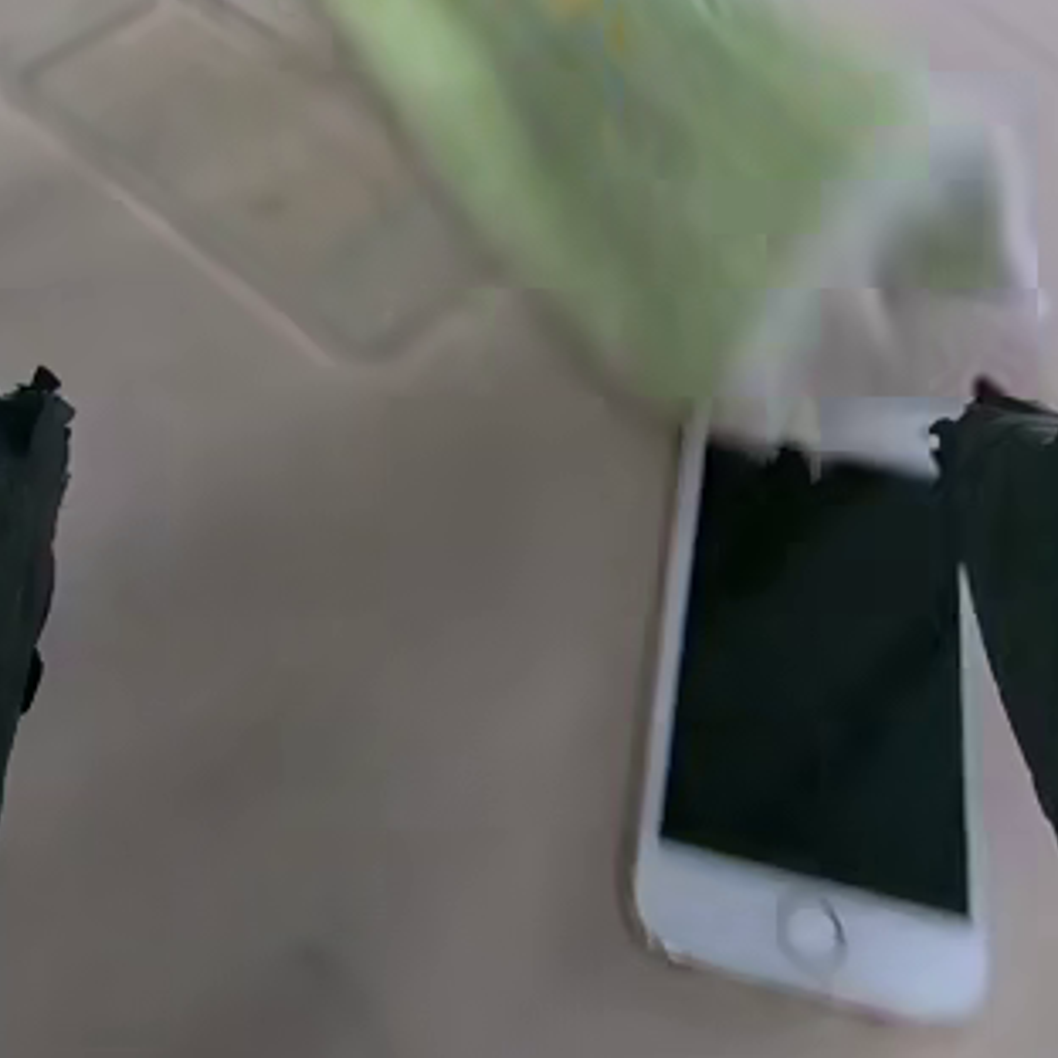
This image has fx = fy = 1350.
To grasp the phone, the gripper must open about 0.056 metres.
